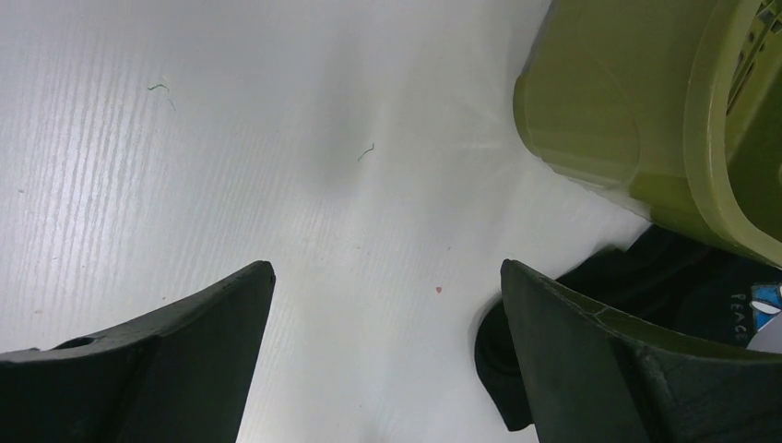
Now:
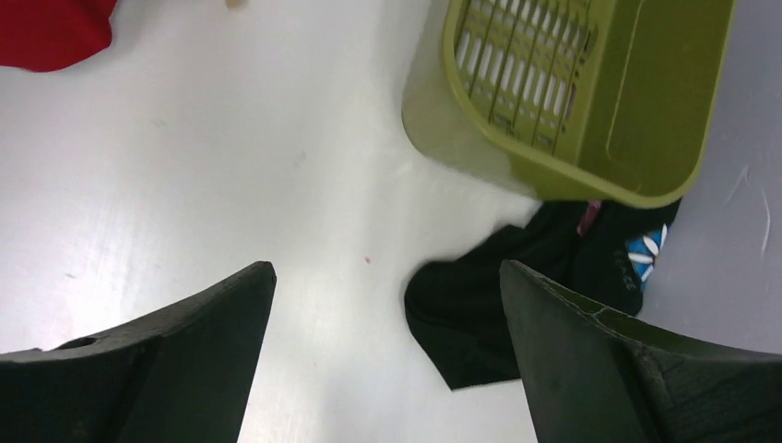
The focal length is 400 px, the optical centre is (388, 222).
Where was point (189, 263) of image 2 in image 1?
hidden
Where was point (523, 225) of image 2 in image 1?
[626, 248]
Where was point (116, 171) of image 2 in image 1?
[92, 160]
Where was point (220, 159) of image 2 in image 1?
[252, 146]
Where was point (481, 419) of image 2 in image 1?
out of view
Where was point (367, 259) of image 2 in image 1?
[438, 288]
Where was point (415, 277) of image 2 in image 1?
[492, 311]
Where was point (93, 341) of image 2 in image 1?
on the gripper
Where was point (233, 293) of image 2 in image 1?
on the gripper
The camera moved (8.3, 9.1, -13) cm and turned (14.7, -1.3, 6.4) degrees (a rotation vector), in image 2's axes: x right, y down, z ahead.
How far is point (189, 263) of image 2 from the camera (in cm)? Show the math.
Same point in image 1: hidden, so can't triangulate
Depth ≈ 38.6 cm
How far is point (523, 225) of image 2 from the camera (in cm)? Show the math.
Same point in image 1: (626, 248)
Lens distortion: small
With the camera's turn undone = (626, 248) rotated by (-14.7, 1.3, -6.4) degrees = (656, 327)
Shift in x = 656 - 523 = 133 px
Pixels from centre = 656 - 388 = 268 px
Depth = (focal length · move right - pixels from centre · move ahead) / shift = (400 · 8.3 - 268 · (-13)) / 133 = (3320 - (-3484)) / 133 = 6804 / 133 = 51.2 cm
